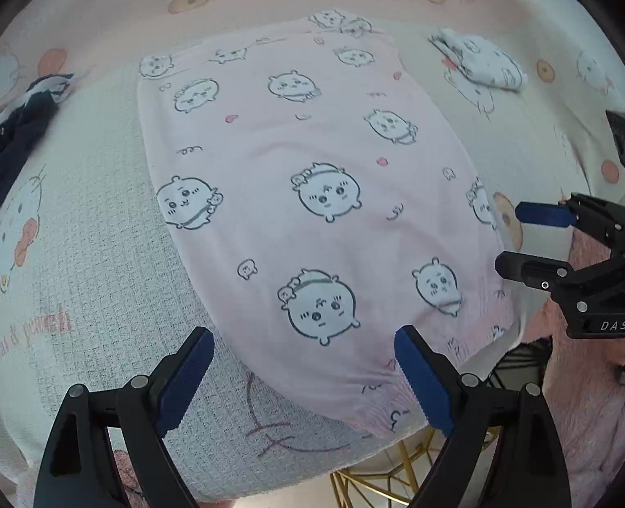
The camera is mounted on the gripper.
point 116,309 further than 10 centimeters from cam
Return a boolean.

true

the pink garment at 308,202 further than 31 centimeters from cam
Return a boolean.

false

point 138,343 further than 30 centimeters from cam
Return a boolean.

false

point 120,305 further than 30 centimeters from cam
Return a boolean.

false

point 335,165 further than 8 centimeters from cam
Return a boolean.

true

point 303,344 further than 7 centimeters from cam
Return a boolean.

true

